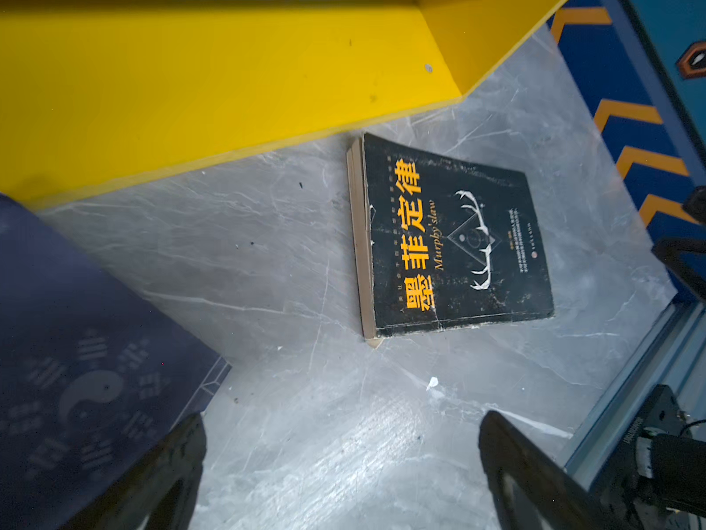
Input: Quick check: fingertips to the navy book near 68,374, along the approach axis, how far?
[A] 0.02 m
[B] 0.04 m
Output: B
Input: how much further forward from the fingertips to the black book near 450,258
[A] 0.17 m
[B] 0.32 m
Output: A
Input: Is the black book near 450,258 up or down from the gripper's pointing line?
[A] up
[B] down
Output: B
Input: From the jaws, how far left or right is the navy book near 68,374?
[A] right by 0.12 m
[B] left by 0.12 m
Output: B
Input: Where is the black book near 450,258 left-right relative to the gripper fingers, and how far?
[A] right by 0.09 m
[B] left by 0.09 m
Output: A
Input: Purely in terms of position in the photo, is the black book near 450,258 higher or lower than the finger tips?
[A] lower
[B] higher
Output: B
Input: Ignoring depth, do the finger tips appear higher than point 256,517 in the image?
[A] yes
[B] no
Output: A
